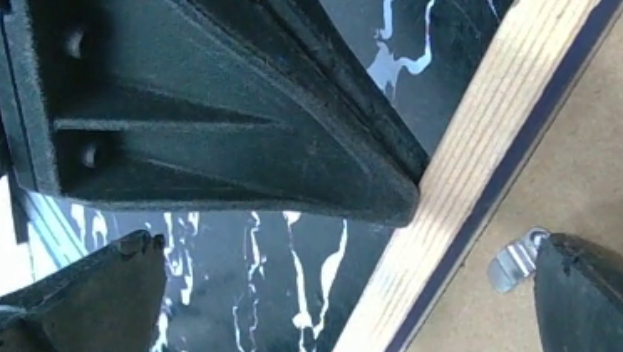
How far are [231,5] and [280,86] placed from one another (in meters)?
0.018

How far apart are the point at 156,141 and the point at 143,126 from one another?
1.5cm

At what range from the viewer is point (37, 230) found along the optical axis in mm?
614

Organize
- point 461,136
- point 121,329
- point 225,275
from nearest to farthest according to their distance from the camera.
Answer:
1. point 121,329
2. point 461,136
3. point 225,275

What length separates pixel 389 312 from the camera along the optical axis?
0.189 m

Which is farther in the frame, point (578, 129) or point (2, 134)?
point (2, 134)

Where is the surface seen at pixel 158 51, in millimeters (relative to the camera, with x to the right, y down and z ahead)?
(-30, -25, 148)

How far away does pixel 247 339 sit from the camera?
318 mm

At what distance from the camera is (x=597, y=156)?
0.442 ft

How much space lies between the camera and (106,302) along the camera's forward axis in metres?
0.122

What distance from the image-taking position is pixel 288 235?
10.37 inches

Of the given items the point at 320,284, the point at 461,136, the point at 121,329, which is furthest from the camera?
the point at 320,284

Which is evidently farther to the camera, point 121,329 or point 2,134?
point 2,134

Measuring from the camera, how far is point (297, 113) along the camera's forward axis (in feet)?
0.493

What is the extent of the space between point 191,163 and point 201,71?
28 millimetres

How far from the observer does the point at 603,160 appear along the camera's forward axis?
134mm

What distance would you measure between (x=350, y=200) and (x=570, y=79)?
56mm

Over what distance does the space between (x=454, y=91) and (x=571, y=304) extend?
72 mm

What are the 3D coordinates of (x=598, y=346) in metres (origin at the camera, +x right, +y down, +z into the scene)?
(0.043, 0.025, 0.104)

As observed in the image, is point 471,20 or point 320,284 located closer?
point 471,20

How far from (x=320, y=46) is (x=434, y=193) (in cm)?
4.2

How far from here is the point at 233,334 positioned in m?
0.329

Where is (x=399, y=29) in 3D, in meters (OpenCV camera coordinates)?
(0.023, -0.038, 0.186)
